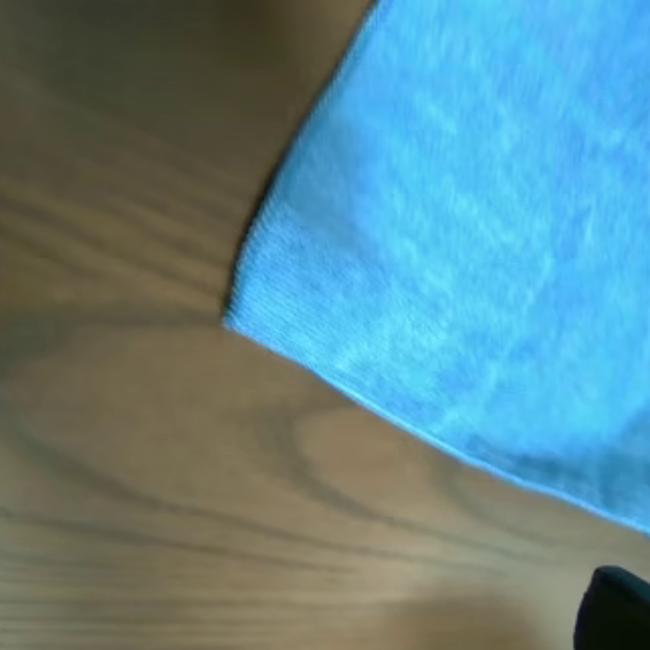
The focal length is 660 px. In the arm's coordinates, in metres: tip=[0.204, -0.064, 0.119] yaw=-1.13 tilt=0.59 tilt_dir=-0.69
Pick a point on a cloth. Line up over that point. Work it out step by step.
Cloth: pixel (503, 233)
Where the gripper would land: (46, 393)
Error right in the picture ≈ 0.199 m
Error up in the picture ≈ 0.049 m
Picture right, in the arm's axes = (cos(yaw), sin(yaw)) = (cos(-1.13), sin(-1.13)) = (0.427, -0.904)
Picture up, in the arm's axes = (-sin(yaw), cos(yaw)) = (0.904, 0.427)
Move = error right × picture right + error up × picture up = 0.199 × (0.427, -0.904) + 0.049 × (0.904, 0.427) = (0.129, -0.159) m
New position = tip + move = (0.204, -0.064) + (0.129, -0.159) = (0.333, -0.223) m
Length of the move = √(0.129² + (-0.159)²) = 0.205 m
Lined up to begin with (within 0.02 m)? 0.205 ≥ 0.02, so no
